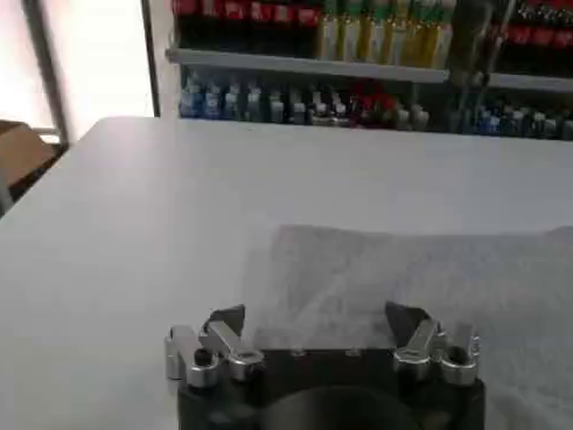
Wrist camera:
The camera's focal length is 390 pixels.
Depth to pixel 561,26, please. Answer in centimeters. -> 119.9 centimeters
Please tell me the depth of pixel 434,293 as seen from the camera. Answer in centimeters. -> 25.9 centimeters
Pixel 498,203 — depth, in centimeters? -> 39.3 centimeters
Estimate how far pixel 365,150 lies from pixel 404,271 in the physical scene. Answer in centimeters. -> 23.5 centimeters
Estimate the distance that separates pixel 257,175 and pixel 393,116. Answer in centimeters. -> 102.9 centimeters
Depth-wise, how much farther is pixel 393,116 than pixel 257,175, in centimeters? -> 90.3 centimeters
